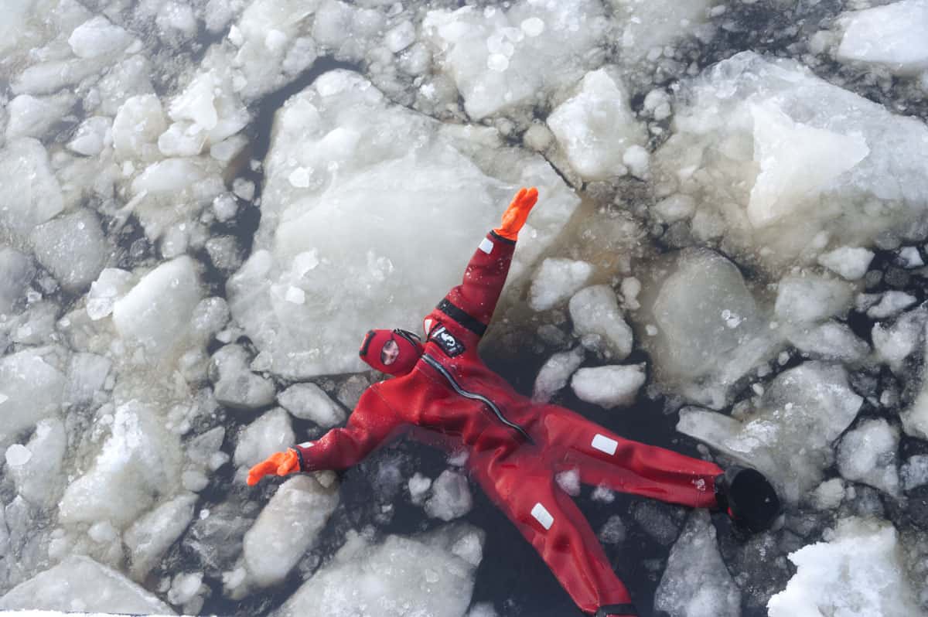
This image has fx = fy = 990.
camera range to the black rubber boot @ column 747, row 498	4.12 metres
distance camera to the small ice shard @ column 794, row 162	4.65 metres
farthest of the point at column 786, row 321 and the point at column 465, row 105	The point at column 465, row 105
